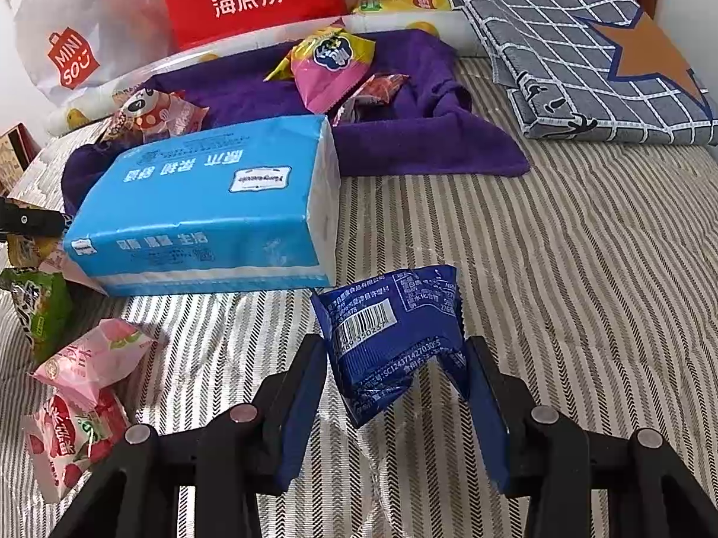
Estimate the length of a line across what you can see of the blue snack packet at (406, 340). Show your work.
Actual size ≈ 4.3 cm
Edge pixels: (330, 362), (463, 325)
Size in the image = √((463 - 330)² + (362 - 325)²) = 138 px
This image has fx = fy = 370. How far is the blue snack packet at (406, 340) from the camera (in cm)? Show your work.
Depth = focal length · actual size / size in the image = 370 · 4.3 / 138 = 11.5 cm
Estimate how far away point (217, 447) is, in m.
0.060
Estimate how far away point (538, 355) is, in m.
0.156
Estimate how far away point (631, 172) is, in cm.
23.8
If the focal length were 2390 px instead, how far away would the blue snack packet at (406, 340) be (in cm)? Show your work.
Depth = focal length · actual size / size in the image = 2390 · 4.3 / 138 = 74.5 cm
